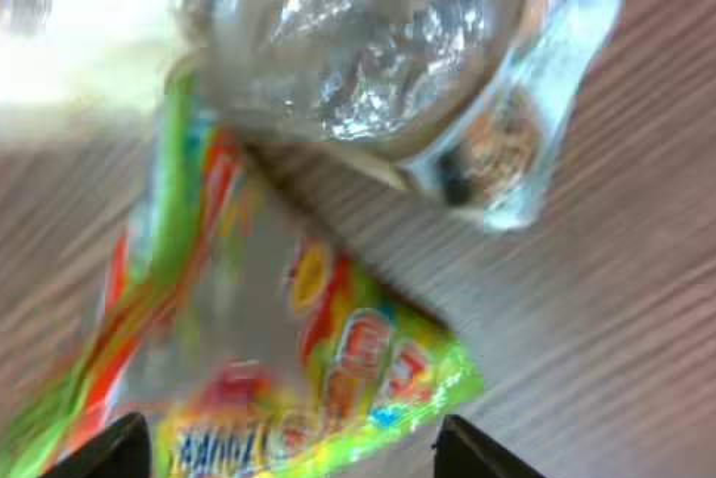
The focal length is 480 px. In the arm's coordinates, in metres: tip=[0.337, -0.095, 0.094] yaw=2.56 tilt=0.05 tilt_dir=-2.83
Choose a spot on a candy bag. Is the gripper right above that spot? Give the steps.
Candy bag: pixel (309, 400)
Where the gripper would land: (282, 250)
Error right in the picture: about 0.012 m
Error up in the picture: about -0.056 m
Picture right, in the arm's axes = (cos(yaw), sin(yaw)) = (cos(2.56), sin(2.56)) = (-0.836, 0.549)
Picture up, in the arm's axes = (-sin(yaw), cos(yaw)) = (-0.549, -0.836)
Move = error right * picture right + error up * picture up = 0.012 * (-0.836, 0.549) + (-0.056) * (-0.549, -0.836) = (0.021, 0.053) m
New position = tip + move = (0.337, -0.095) + (0.021, 0.053) = (0.358, -0.042) m
Distance to move = sqrt(0.021^2 + 0.053^2) = 0.057 m
Lined up (within 0.02 m)? 0.057 >= 0.02, so no
